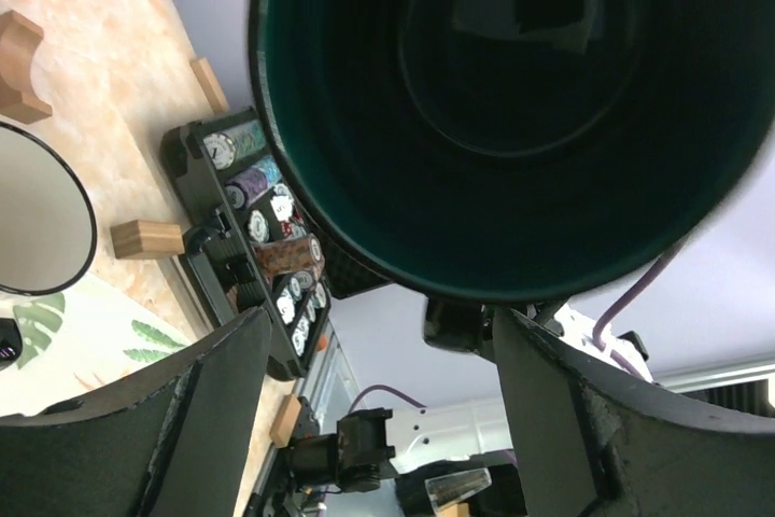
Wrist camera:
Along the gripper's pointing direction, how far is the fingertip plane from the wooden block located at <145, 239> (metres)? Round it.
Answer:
0.20 m
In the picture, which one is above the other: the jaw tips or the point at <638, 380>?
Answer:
the jaw tips
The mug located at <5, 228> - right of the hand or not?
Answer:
no
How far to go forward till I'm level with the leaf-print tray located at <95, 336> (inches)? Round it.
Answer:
4 in
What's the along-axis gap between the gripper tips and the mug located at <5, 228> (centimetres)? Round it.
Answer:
10 cm
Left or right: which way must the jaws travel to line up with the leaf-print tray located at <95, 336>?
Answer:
left
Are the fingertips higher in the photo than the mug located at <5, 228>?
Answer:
no
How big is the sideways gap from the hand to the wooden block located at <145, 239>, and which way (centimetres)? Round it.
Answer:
21 cm to the left
